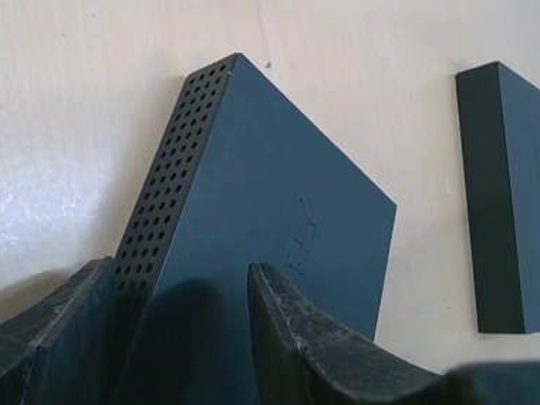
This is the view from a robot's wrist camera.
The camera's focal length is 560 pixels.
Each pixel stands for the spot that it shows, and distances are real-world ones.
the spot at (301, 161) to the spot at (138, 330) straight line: 3 in
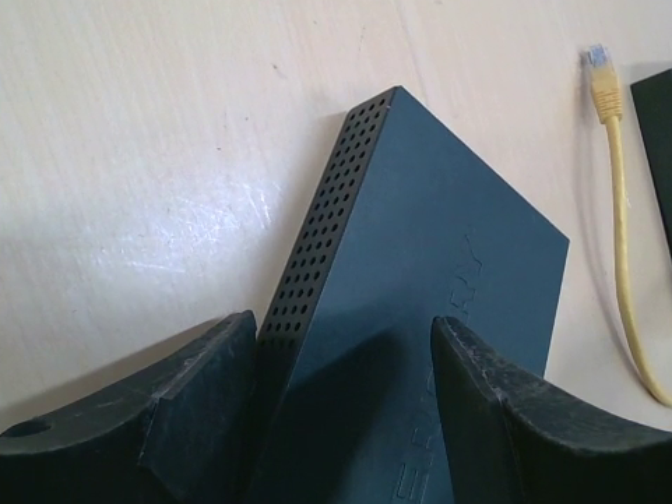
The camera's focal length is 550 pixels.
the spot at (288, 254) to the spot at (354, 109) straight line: 2 in
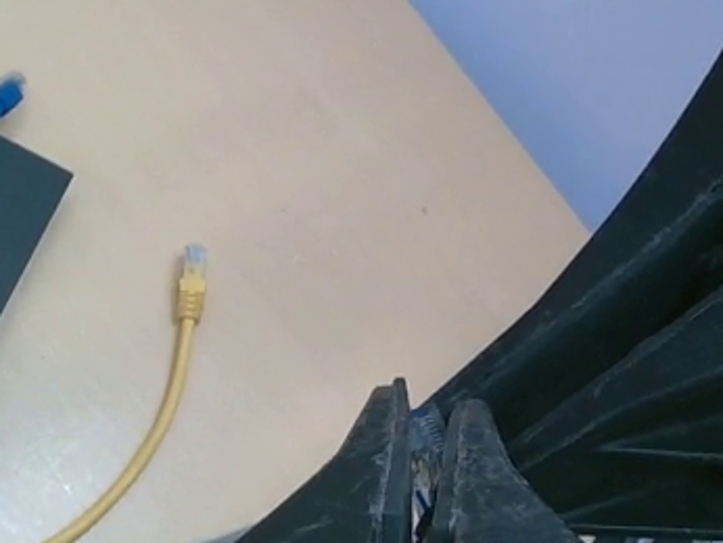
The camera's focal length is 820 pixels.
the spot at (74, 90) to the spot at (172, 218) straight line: 3 in
